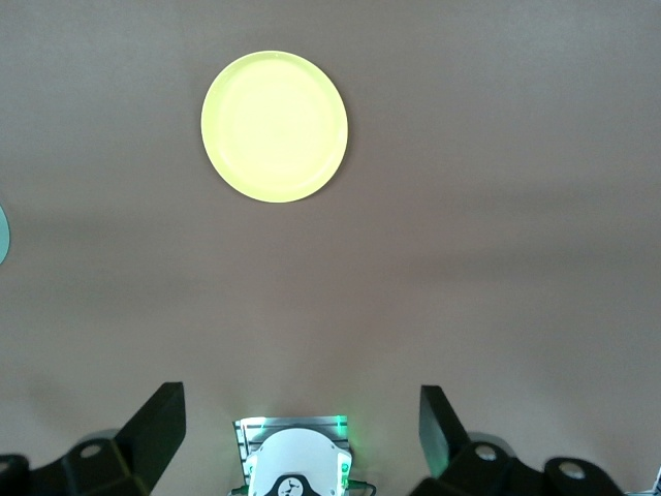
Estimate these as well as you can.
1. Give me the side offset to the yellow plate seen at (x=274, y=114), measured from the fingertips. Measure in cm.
left by 6.1 cm
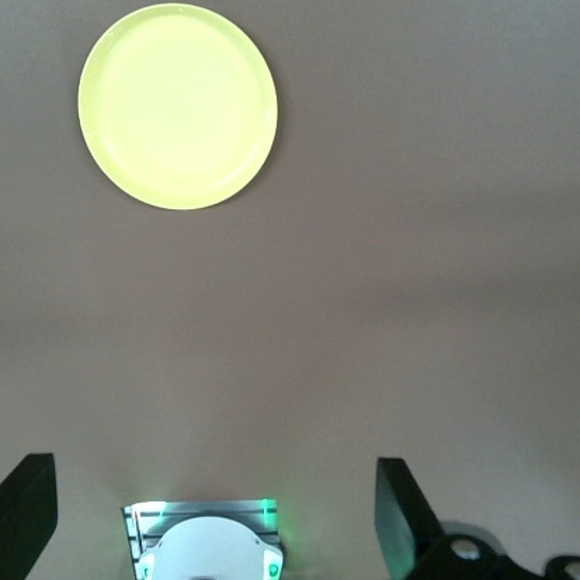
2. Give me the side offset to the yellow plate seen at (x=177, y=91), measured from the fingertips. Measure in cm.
left by 6.1 cm
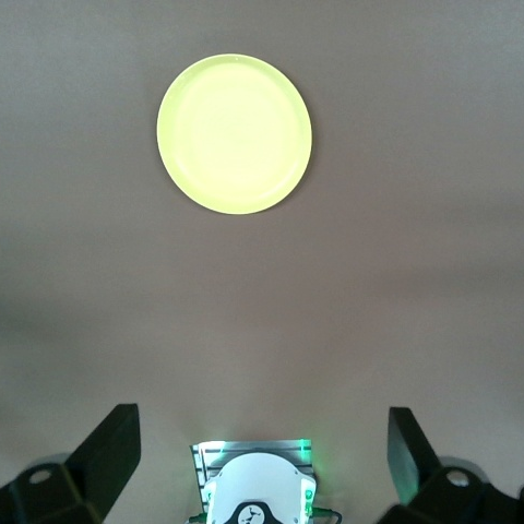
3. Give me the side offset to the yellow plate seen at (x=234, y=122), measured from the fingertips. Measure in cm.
left by 6.1 cm
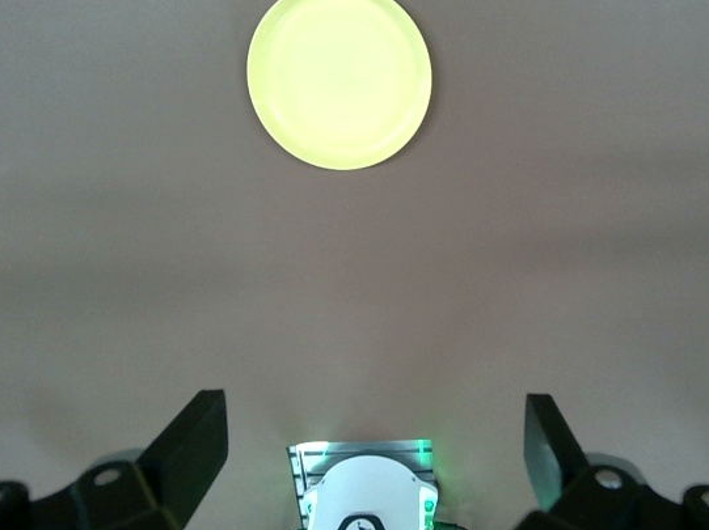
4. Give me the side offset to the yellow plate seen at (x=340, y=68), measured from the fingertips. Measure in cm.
left by 6.2 cm
